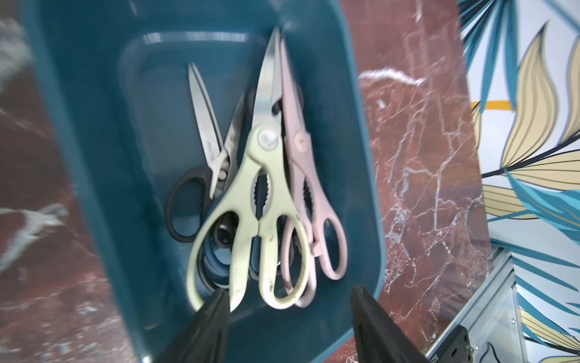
Query: What is the Euclidean distance from the gripper fingertips to the scissors at <267, 142>, in inches?
Result: Distance is 3.8 inches.
Query: What do the fingertips have to move, sideways, up/down and forward/back, to reach the box at <94, 157>, in inches?
Result: Approximately 3.7 inches left, 2.1 inches up and 1.2 inches forward.
